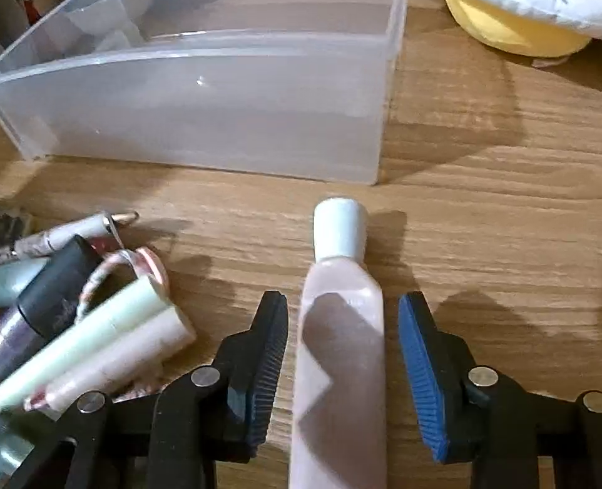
Tell me the distance from the camera to point <568, 12>. Report lengths in millimetres. Return JSON. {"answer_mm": 130}
For this image, determine the depth of point <541, 139>. Report lengths in millimetres. Return JSON. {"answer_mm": 178}
Is it the case that point <488, 298> is closer to the camera than the pale pink tube at <340, 394>? Return JSON. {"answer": false}
From the camera's point of view, which is nearer: point <248, 196> or point <571, 307>? Return JSON. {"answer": "point <571, 307>"}
